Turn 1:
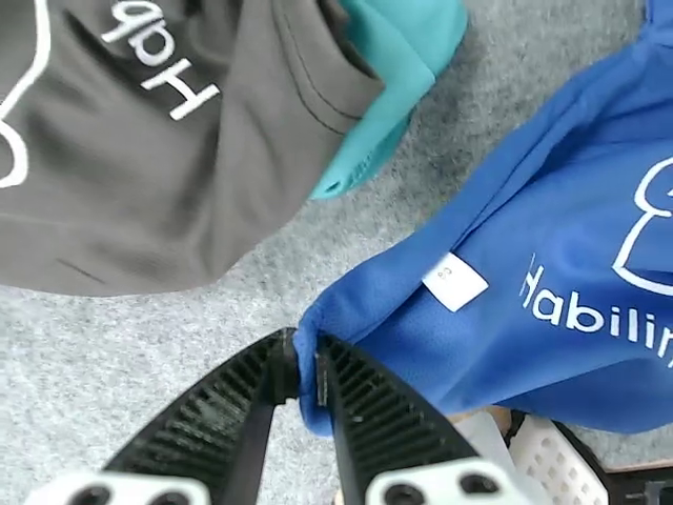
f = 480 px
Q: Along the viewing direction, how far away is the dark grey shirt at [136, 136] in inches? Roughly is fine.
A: Roughly 6 in from the viewpoint.
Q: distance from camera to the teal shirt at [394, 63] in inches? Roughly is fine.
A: 6 in or so.
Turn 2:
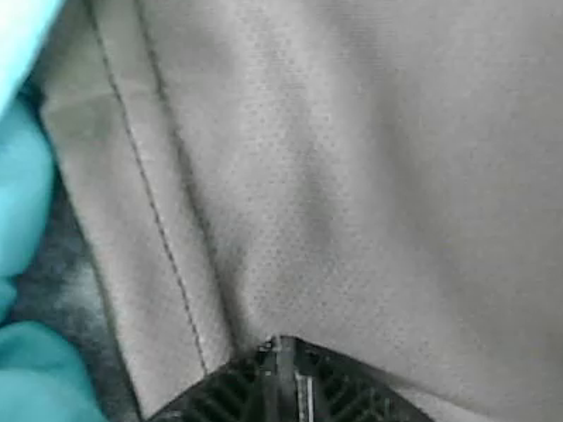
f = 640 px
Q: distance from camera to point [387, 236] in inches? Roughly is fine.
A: 5 in.
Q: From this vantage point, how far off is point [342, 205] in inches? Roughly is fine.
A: Maybe 4 in.
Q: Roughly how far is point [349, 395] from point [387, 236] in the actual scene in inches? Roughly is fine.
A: I get 1 in.
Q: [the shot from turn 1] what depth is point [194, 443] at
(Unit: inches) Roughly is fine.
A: About 3 in.
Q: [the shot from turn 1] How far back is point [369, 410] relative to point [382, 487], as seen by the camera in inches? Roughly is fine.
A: That's about 1 in.
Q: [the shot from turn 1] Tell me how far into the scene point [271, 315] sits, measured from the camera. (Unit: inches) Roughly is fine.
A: Its depth is about 9 in.
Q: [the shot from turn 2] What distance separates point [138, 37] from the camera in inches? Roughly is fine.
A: 4 in, roughly.
